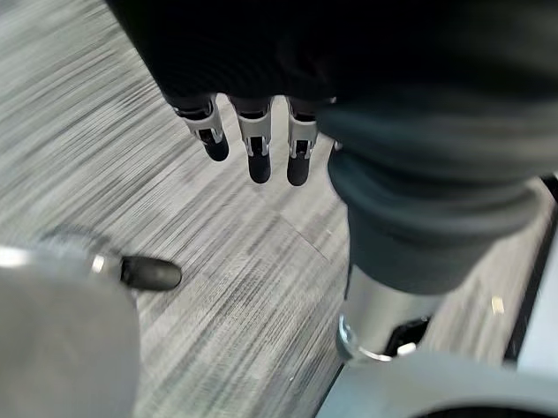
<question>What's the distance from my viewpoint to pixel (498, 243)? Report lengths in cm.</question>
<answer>~93.5 centimetres</answer>
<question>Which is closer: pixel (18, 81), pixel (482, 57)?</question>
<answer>pixel (482, 57)</answer>
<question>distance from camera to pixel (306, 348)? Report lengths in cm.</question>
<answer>~61.9 centimetres</answer>
